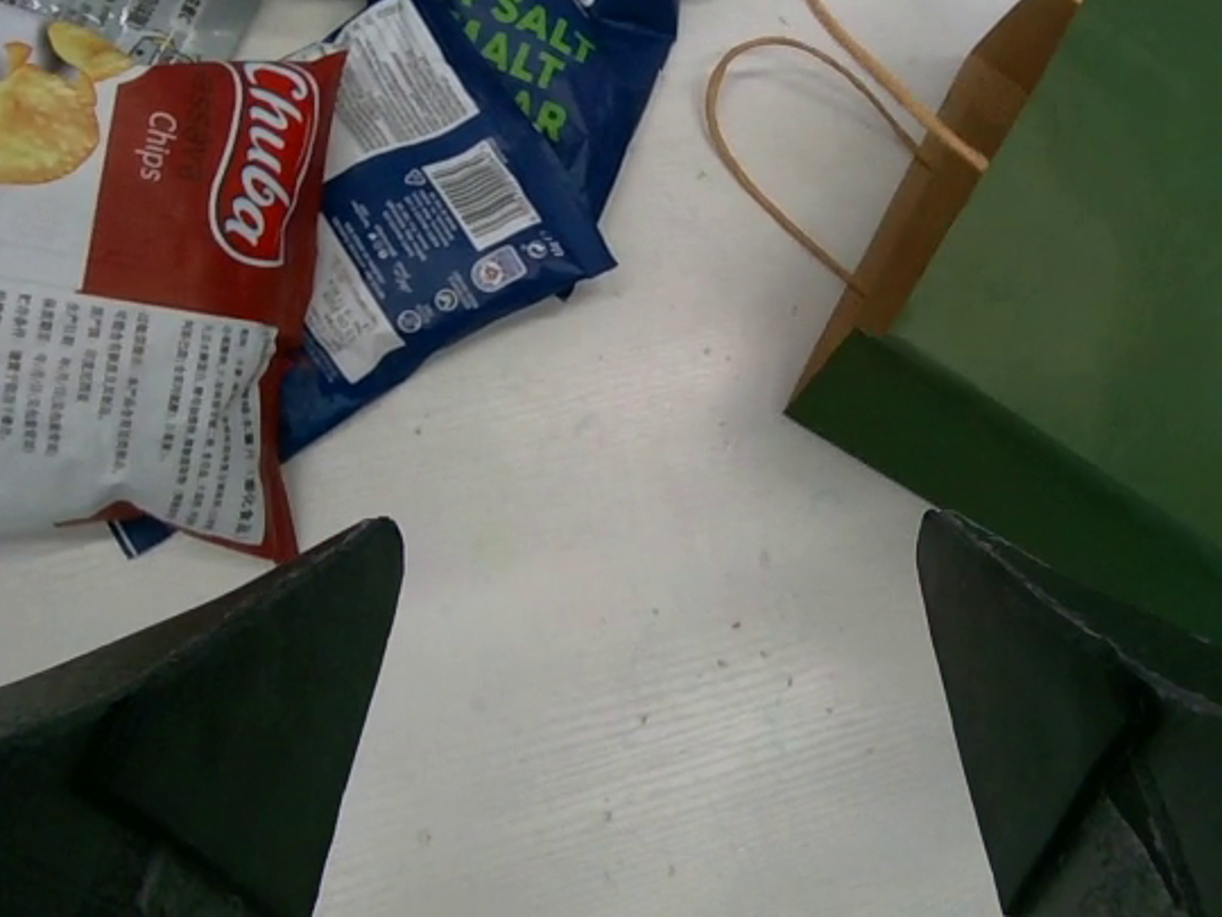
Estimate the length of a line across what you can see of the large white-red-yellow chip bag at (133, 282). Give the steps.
True size ≈ 13.7 cm
Edges: (112, 518), (153, 67)
Size in pixels = sqrt((153 - 112)^2 + (518 - 67)^2) = 453 px
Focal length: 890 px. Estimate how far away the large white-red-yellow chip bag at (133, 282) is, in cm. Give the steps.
Distance from the camera = focal length * true size / size in pixels = 890 * 13.7 / 453 = 26.9 cm
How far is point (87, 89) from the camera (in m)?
0.24
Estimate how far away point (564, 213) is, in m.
0.34
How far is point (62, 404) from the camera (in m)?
0.25
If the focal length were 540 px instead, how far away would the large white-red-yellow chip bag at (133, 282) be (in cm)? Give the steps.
Distance from the camera = focal length * true size / size in pixels = 540 * 13.7 / 453 = 16.3 cm
